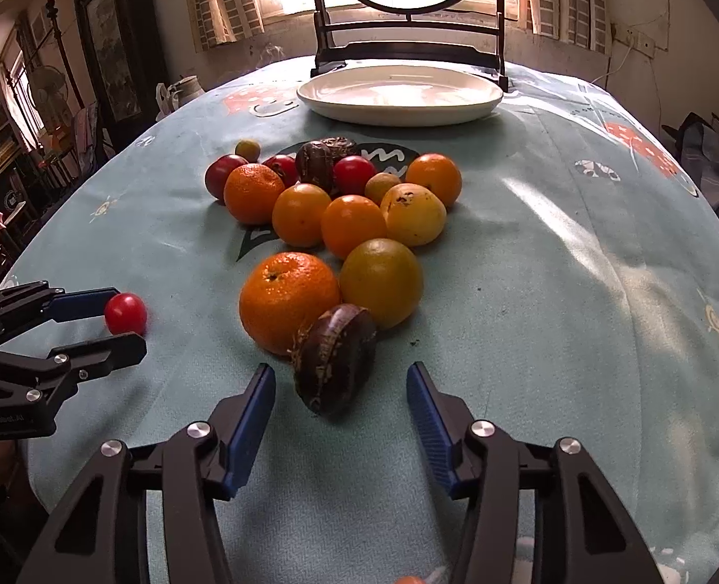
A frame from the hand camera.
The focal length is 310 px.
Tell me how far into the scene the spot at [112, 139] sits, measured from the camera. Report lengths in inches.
51.7in
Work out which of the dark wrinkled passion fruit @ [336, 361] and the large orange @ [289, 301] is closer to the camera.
the dark wrinkled passion fruit
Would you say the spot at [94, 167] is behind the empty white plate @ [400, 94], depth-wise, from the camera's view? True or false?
true
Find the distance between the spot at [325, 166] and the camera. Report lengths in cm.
19.2cm
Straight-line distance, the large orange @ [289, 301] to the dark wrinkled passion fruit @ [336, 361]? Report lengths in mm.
34mm
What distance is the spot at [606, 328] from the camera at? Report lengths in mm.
123mm
